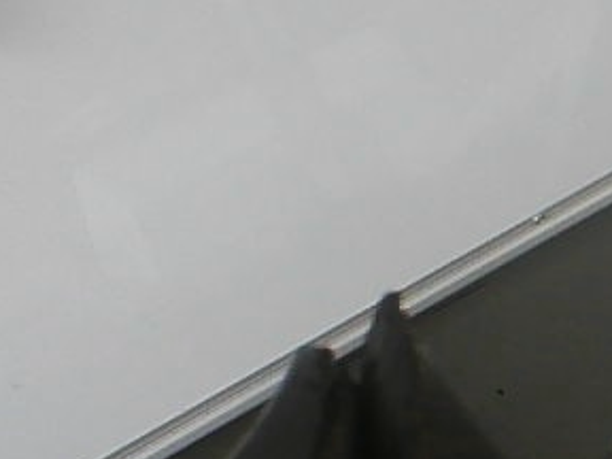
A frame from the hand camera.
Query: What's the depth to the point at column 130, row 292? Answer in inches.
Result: It's roughly 16.9 inches from the lens.
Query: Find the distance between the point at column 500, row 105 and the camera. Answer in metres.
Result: Somewhere near 0.460 metres.
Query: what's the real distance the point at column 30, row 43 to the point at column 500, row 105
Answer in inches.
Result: My estimate is 8.1 inches.
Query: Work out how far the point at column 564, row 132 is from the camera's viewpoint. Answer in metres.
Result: That's 0.484 metres.
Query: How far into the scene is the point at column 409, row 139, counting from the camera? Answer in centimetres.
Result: Maybe 44.9 centimetres.
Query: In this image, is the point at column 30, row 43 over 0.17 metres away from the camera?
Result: Yes.
